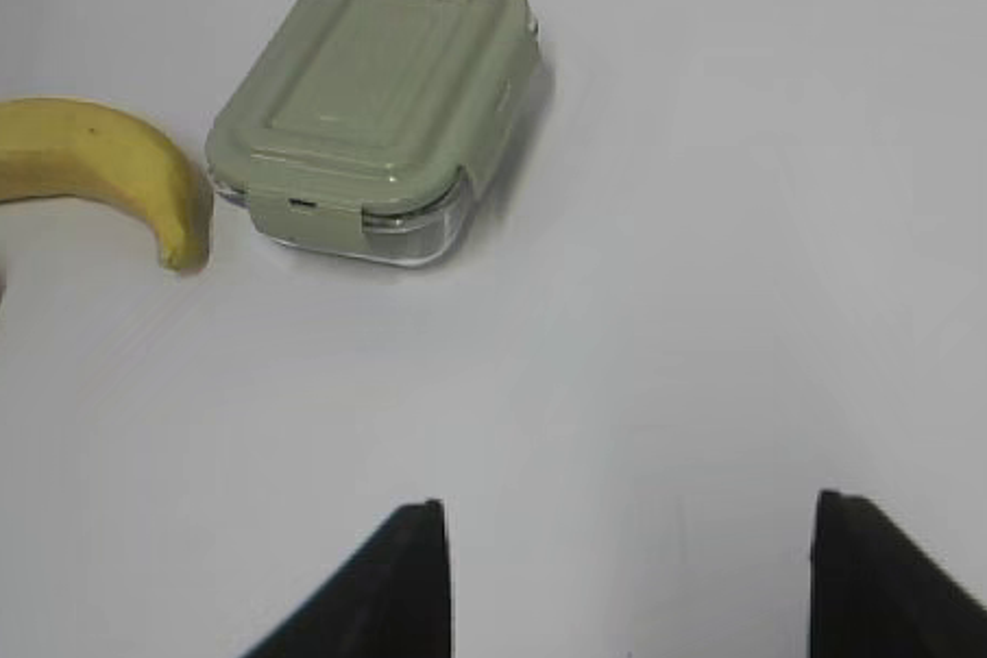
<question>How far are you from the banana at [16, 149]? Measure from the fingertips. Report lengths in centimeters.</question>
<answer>42.1</answer>
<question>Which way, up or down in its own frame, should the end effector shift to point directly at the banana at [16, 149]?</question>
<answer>down</answer>
